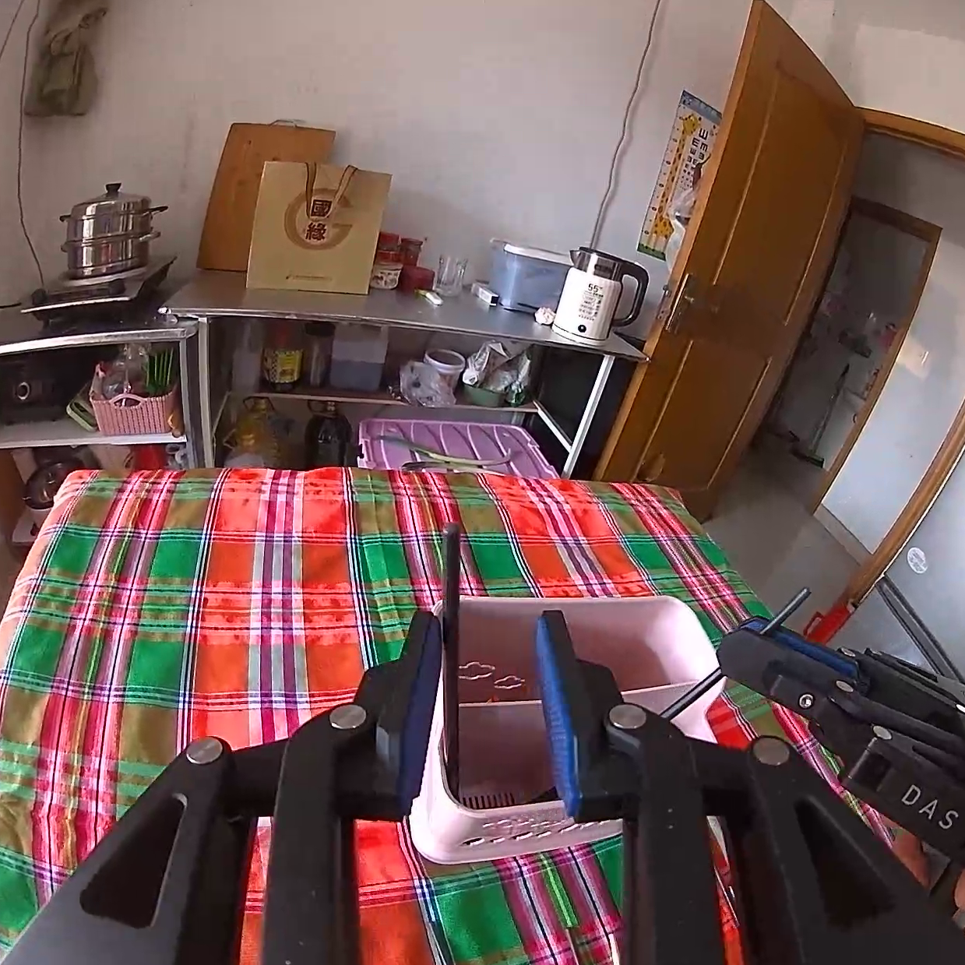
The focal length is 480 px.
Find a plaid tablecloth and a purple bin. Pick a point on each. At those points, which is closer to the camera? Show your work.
Plaid tablecloth: at (202, 619), depth ≈ 31.2 cm
Purple bin: at (452, 448), depth ≈ 135.7 cm
Depths: 31.2 < 135.7
Answer: plaid tablecloth
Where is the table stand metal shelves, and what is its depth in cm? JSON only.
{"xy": [405, 308], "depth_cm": 106.8}
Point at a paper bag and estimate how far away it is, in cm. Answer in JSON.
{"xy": [319, 230], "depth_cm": 94.3}
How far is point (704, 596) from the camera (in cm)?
48.9
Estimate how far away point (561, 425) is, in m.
1.473
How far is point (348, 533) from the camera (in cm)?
43.5
